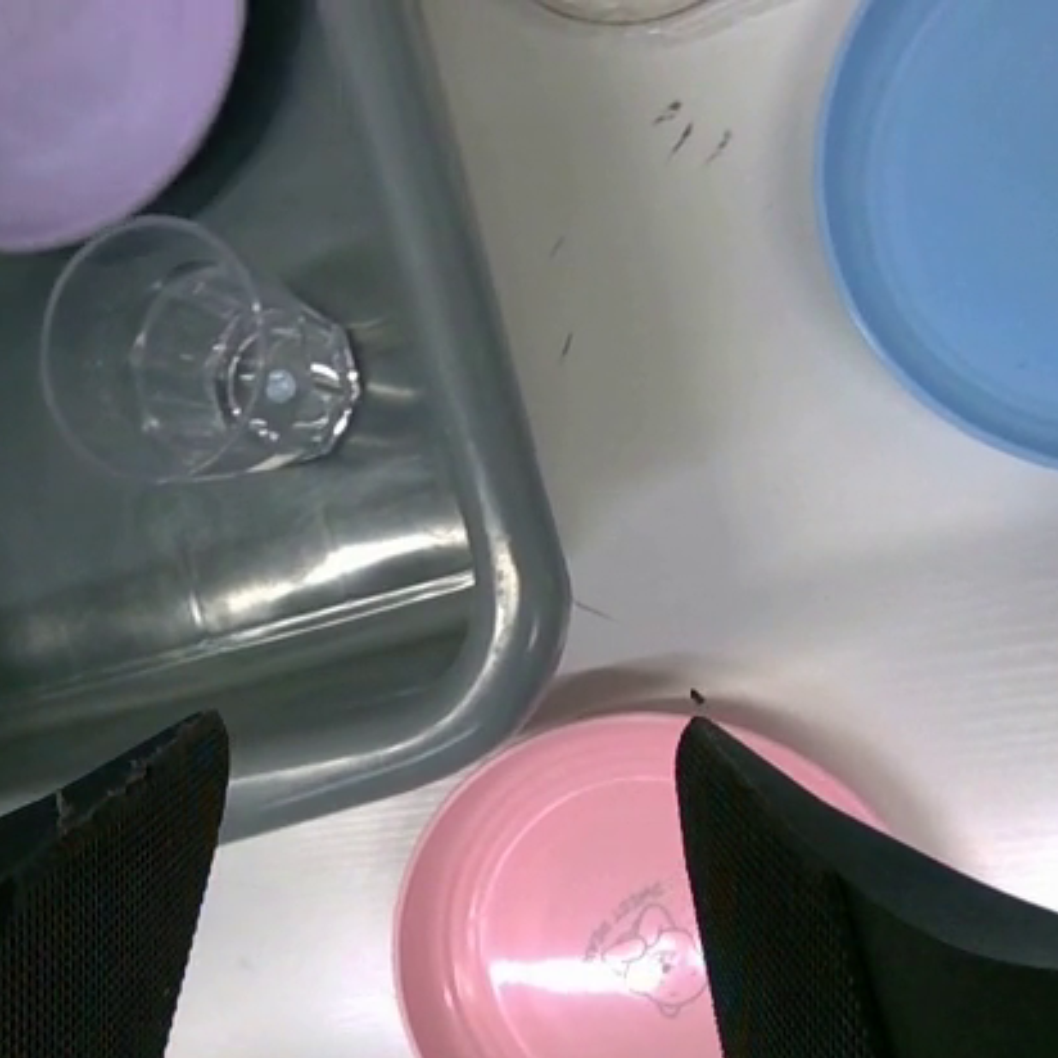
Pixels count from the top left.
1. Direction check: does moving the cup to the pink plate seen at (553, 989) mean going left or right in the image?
right
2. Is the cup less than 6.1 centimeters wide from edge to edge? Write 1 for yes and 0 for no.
0
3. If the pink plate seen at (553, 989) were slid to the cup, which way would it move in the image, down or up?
up
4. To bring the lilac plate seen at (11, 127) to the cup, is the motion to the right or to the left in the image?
right
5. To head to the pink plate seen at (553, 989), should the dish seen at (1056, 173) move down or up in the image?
down
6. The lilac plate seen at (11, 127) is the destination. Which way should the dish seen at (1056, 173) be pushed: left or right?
left
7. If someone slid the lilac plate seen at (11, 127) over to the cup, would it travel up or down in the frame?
down
